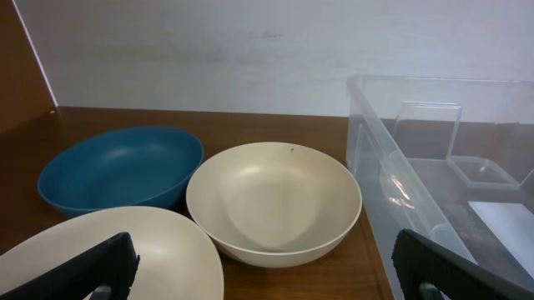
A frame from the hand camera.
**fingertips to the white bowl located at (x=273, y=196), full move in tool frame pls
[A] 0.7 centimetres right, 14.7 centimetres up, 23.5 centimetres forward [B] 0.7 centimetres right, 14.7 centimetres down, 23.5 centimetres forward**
[B]

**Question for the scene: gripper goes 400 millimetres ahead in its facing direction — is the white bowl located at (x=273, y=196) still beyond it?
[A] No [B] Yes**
[A]

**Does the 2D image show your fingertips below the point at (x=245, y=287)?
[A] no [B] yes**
[A]

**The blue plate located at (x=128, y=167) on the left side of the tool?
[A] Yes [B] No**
[A]

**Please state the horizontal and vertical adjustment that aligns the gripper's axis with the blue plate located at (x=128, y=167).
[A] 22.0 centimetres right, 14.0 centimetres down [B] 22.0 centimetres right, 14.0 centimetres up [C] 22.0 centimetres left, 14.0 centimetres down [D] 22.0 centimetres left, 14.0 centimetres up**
[C]

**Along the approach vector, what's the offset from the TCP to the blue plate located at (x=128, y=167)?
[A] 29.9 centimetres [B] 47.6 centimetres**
[A]

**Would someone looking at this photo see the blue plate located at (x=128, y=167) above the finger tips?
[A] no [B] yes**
[B]

